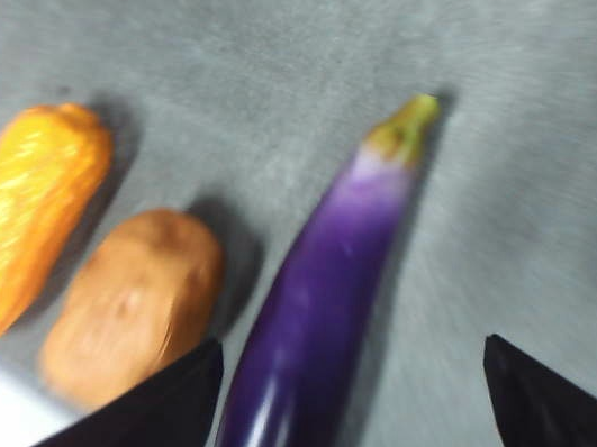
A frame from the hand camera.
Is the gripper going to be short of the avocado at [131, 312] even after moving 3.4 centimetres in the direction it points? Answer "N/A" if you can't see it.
N/A
Along the approach direction, how far is the eggplant at [310, 324] past the fingertips? Use cm. Answer "N/A" if you can't see it.
7 centimetres
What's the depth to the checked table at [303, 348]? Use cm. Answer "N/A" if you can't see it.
N/A
Check whether the camera can see a potato.
yes
